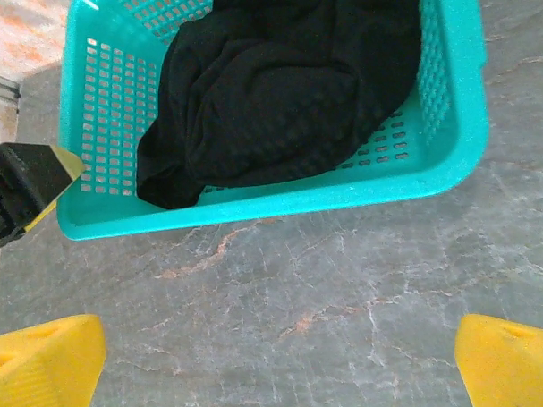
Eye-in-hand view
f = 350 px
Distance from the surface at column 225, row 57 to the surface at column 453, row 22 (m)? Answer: I'd say 0.173 m.
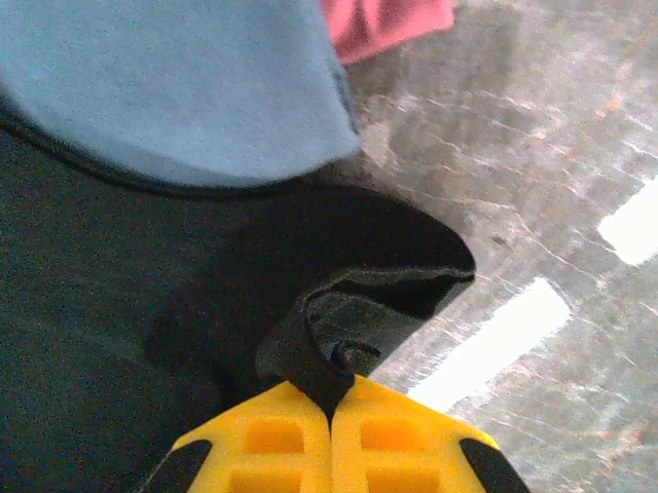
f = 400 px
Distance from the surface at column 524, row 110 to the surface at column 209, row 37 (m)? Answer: I'd say 0.101 m.
